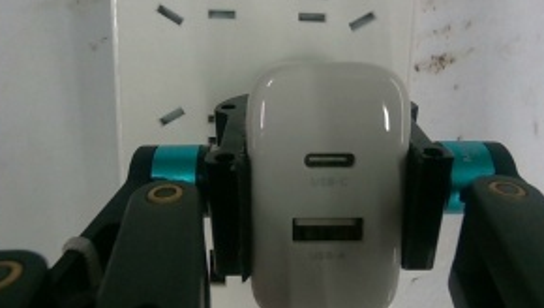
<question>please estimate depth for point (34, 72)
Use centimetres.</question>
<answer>14.4</answer>
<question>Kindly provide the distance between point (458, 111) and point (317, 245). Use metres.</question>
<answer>0.089</answer>
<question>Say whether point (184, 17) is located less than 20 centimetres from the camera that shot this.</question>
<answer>Yes.</answer>
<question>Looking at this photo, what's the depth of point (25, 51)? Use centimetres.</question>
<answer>14.3</answer>
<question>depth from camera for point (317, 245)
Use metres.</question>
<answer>0.094</answer>
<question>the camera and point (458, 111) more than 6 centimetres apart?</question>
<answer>Yes.</answer>
